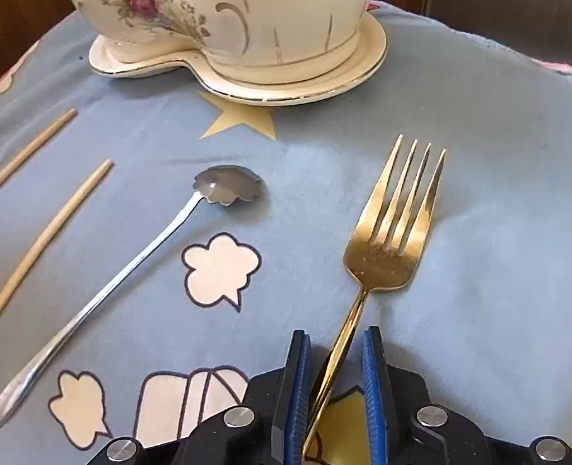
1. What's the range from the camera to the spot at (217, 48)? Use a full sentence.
The estimated depth of the spot at (217, 48) from the camera is 152 millimeters.
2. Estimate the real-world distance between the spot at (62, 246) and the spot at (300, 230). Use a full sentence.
The distance of the spot at (62, 246) from the spot at (300, 230) is about 112 millimeters.
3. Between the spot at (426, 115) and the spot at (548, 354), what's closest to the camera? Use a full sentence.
In this photo, of the spot at (426, 115) and the spot at (548, 354), the one closer to the camera is the spot at (548, 354).
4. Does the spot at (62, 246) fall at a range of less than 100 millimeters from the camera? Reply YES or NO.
NO
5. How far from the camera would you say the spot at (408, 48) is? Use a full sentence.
Measured from the camera, the spot at (408, 48) is 194 millimeters away.
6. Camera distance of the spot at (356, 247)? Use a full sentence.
The photo places the spot at (356, 247) at a depth of 142 millimeters.
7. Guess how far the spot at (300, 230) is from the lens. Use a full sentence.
The distance from the camera to the spot at (300, 230) is 150 millimeters.
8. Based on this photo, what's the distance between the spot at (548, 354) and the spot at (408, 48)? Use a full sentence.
The spot at (548, 354) and the spot at (408, 48) are 172 millimeters apart.
